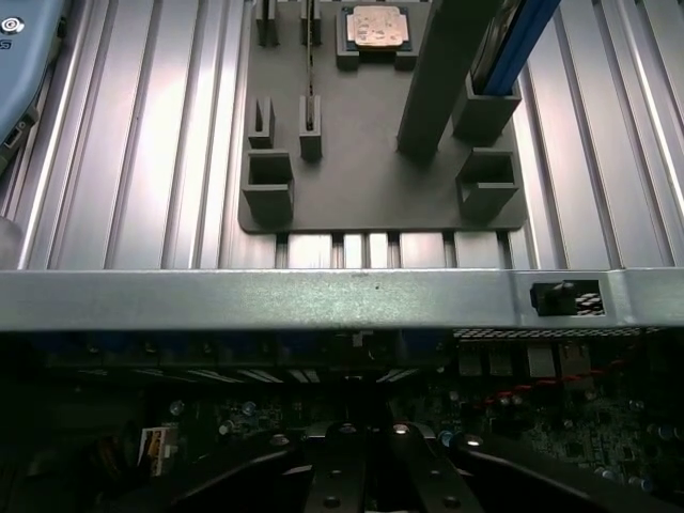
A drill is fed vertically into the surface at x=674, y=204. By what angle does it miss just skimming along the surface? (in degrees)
90
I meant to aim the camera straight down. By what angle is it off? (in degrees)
20
